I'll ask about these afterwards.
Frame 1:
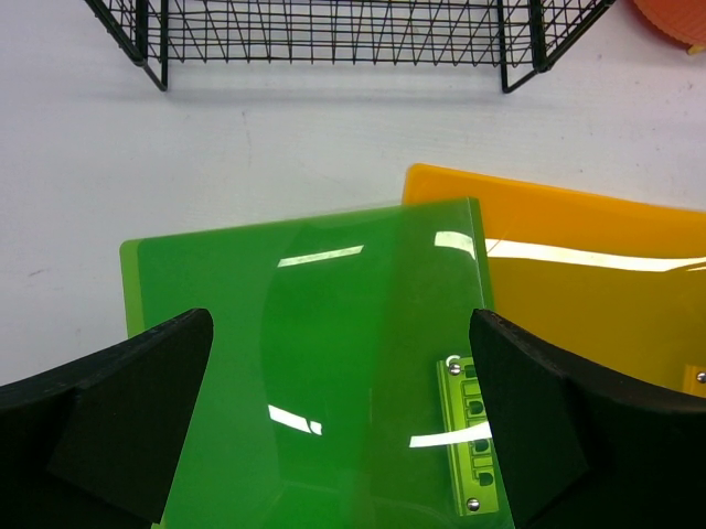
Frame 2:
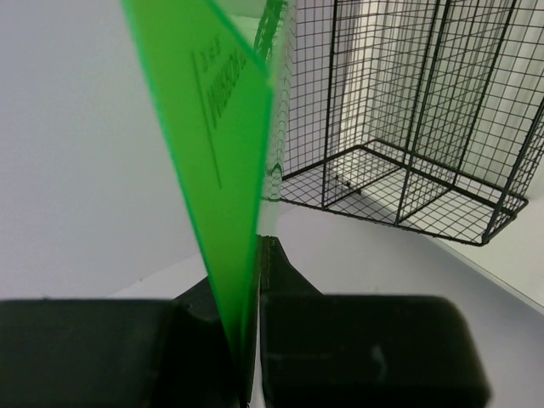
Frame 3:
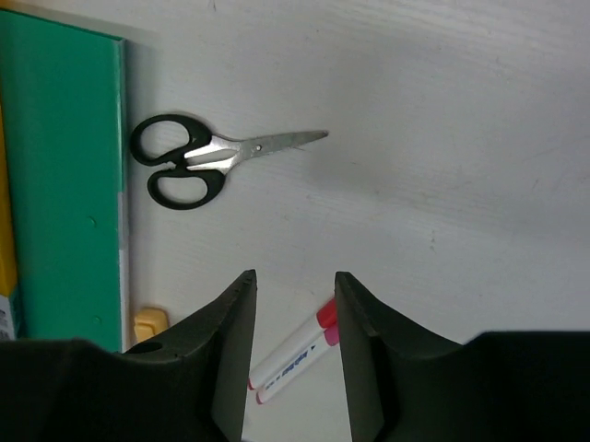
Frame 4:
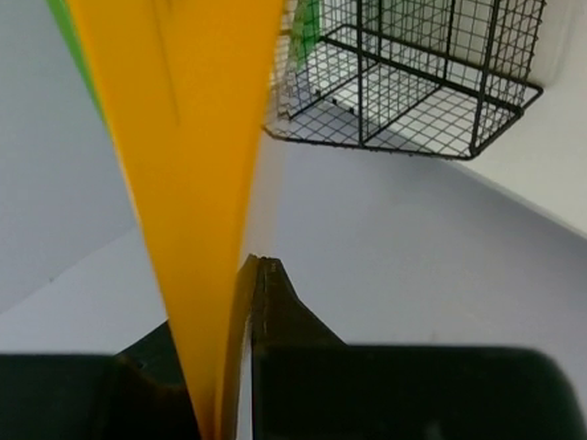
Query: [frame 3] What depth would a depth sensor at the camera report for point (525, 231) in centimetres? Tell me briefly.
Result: Roughly 20.0 cm.
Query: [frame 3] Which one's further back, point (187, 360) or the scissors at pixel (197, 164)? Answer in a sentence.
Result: The scissors at pixel (197, 164) lie farther out.
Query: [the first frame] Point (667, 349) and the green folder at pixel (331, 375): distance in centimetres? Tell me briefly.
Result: About 23.0 cm, straight-line.
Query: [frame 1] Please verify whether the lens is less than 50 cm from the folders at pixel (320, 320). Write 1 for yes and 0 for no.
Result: 1
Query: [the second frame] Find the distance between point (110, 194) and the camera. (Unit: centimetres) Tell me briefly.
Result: Estimated at 39.0 cm.
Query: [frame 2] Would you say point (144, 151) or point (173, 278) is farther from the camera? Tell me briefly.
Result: Point (173, 278), by depth.
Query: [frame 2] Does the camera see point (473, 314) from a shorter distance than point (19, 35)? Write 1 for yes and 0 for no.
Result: 0
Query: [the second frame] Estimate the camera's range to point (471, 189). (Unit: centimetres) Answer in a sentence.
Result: The depth is 42.9 cm.
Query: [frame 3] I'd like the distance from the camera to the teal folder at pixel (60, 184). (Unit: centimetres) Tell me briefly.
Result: 22.9 cm.
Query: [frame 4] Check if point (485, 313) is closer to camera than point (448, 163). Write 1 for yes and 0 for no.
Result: 1
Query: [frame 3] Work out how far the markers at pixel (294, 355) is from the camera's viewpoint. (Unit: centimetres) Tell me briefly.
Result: Close to 26.1 cm.
